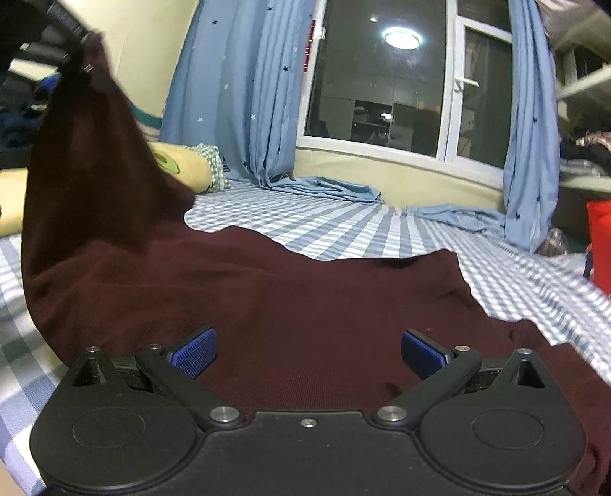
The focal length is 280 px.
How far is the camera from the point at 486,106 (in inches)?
46.07

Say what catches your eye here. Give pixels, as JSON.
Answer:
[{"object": "dark red shirt", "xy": [306, 305]}, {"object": "bed", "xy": [344, 225]}]

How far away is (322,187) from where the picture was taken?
4.385 ft

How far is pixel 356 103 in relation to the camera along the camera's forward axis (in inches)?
55.79

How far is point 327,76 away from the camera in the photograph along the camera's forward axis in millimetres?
1413

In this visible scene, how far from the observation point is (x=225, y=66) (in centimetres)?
132.4

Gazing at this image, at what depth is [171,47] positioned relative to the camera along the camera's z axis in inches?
50.92

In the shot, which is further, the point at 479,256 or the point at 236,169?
the point at 236,169

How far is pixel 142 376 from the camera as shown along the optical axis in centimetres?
7.5

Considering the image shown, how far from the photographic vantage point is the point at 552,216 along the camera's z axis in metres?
0.853

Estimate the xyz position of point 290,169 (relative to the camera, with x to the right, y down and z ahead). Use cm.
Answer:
(-9.2, -48.0, 141.6)

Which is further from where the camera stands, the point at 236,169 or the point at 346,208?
the point at 236,169

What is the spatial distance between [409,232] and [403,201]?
67.5cm

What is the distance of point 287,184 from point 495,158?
3.721 ft

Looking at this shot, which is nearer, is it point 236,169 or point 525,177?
point 525,177

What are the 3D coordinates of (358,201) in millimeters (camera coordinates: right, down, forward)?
(235, -293, 1325)

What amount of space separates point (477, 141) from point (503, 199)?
35.0 cm

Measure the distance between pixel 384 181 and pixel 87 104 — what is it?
4.577 feet
